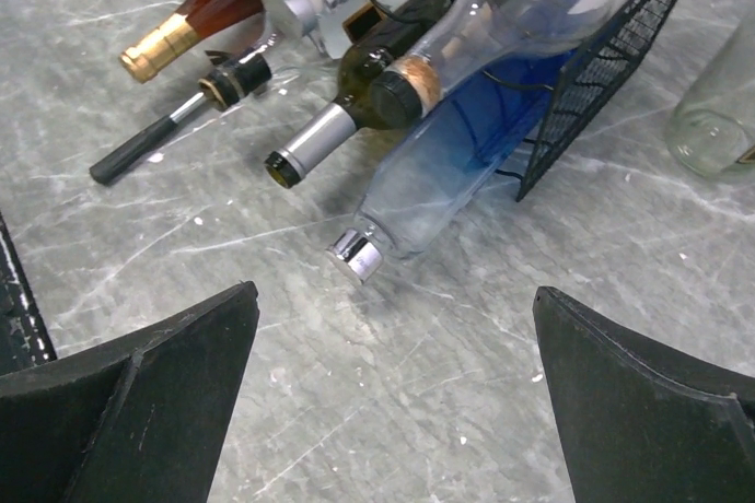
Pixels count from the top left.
Q1. Which way should a virtual pan shift the view, right or left, so that the black handle drifts toward the edge?
A1. right

Q2. If you walked around to the far side and faced the camera, would the black handle be on your left or right relative to the bottle seen at (432,172)?
A2. right

